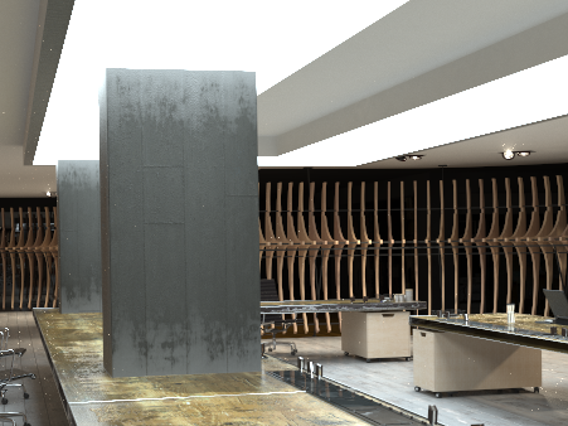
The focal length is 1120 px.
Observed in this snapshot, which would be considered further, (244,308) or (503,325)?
(503,325)

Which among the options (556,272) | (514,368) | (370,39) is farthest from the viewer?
(556,272)

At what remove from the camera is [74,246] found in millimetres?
13033

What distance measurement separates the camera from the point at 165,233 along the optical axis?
6540 millimetres

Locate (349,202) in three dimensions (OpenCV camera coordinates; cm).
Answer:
(107, -17, 1833)

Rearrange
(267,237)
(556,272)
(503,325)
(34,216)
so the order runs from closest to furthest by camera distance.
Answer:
(503,325) → (267,237) → (556,272) → (34,216)

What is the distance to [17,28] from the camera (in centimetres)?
654

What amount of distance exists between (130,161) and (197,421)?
2.17 metres

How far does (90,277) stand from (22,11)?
7261 millimetres

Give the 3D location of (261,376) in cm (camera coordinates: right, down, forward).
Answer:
(-13, 94, 640)

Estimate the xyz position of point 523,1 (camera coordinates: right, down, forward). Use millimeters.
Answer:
(1273, -1120, 6007)

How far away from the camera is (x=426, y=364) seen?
10881mm

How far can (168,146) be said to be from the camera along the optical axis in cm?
656

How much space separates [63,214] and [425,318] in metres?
4.55

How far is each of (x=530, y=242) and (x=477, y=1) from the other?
39.2 feet

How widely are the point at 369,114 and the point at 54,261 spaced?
1829 cm

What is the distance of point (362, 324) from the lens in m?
14.1

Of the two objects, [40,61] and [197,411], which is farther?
[40,61]

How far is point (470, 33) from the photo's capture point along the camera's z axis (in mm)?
6881

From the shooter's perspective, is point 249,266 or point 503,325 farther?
point 503,325

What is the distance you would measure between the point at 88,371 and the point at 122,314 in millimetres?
572

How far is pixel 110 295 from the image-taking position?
6.47 meters

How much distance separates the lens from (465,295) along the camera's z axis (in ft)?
74.6
